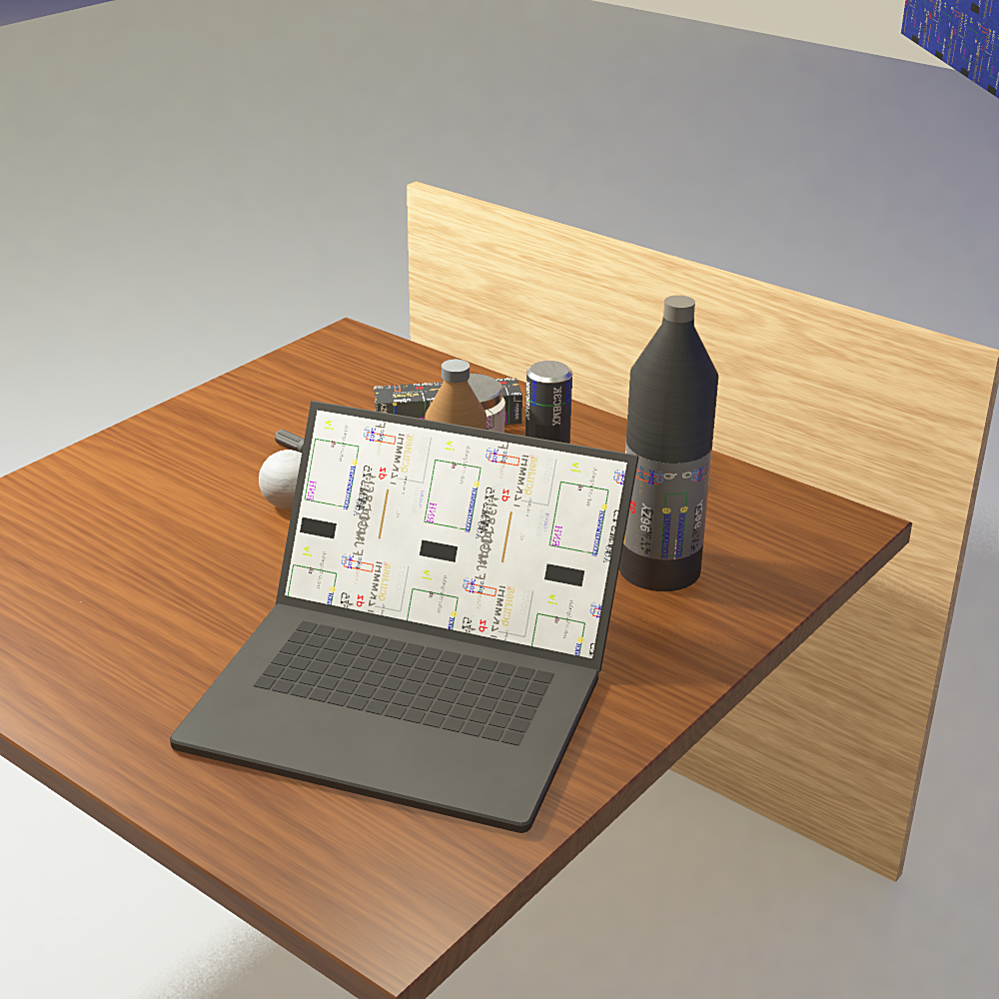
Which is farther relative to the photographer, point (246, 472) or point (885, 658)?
point (885, 658)

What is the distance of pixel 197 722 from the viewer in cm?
140.8

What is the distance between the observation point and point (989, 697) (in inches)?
100.04

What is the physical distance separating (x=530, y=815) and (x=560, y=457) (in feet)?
1.197

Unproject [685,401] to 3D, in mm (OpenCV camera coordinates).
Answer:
(182, -96, 1501)

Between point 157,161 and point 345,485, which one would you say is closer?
point 345,485

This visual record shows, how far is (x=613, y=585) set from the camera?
1.479m

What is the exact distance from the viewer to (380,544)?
1.543 m

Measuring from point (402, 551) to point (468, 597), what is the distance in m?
0.082

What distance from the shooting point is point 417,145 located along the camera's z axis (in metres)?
4.956

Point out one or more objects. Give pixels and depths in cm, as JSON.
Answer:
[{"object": "ball", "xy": [280, 478], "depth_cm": 170.9}, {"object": "bottle", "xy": [669, 453], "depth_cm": 153.1}]

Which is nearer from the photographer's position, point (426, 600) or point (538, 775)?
point (538, 775)

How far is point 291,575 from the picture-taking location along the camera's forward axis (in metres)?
1.567

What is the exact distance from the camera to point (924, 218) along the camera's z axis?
14.548ft

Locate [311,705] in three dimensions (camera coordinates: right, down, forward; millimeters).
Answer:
(-175, 192, 1430)

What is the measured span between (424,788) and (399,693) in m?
0.133

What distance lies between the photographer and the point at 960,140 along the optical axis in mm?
5049

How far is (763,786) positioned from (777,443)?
22.26 inches
